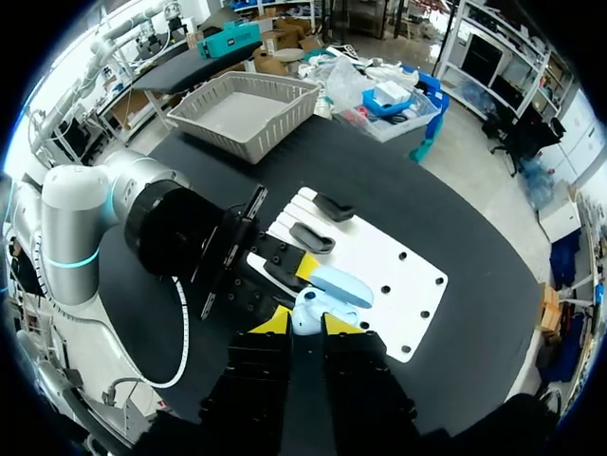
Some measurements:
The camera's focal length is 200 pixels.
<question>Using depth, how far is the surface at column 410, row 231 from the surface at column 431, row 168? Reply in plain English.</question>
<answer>Close to 139.8 centimeters.</answer>
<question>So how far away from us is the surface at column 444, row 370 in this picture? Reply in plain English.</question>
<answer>About 22.8 centimeters from the camera.</answer>
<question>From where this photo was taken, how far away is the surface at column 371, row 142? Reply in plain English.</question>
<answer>38.7 centimeters from the camera.</answer>
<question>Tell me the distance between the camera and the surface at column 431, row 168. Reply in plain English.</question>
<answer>I'd estimate 131.4 centimeters.</answer>
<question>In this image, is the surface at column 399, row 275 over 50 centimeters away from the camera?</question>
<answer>no</answer>
